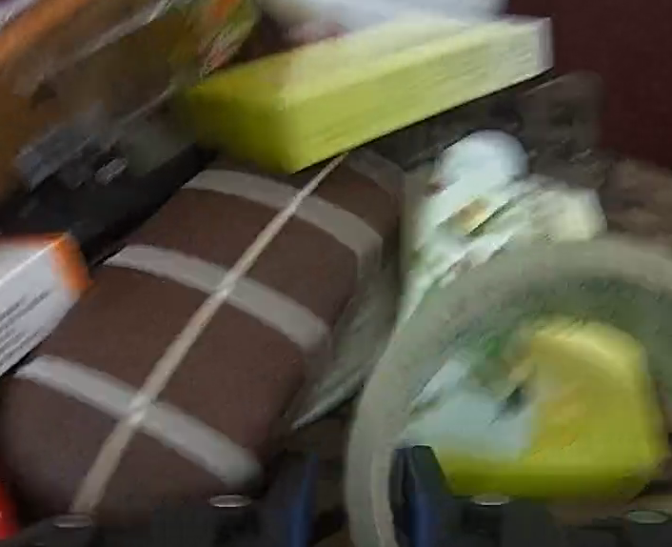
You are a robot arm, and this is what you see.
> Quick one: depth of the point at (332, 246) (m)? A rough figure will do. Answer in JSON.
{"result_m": 0.19}
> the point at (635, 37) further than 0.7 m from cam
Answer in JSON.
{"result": false}
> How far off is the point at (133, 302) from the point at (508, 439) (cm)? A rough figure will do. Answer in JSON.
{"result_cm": 9}
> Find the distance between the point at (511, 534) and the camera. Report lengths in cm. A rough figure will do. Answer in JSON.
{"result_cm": 9}
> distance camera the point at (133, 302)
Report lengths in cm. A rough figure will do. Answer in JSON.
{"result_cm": 16}
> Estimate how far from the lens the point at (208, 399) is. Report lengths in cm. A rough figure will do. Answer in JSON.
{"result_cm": 15}
